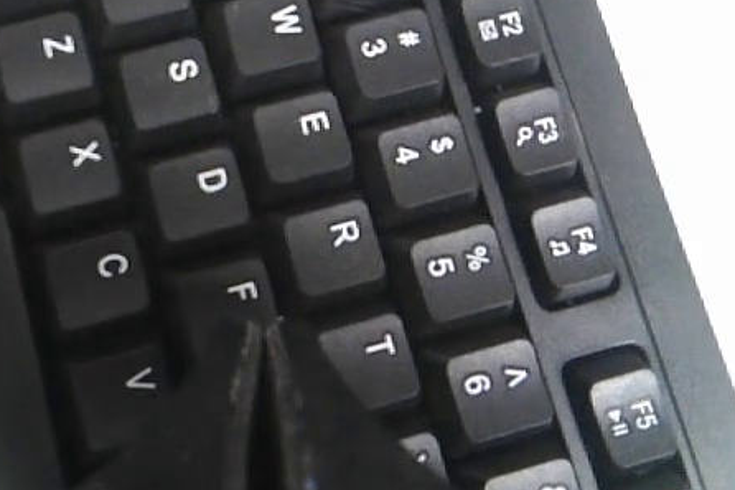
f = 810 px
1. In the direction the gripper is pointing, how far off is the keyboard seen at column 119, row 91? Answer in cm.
around 3.1 centimetres
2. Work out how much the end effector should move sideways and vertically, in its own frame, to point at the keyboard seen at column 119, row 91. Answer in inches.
left: 0.9 inches; up: 1.7 inches
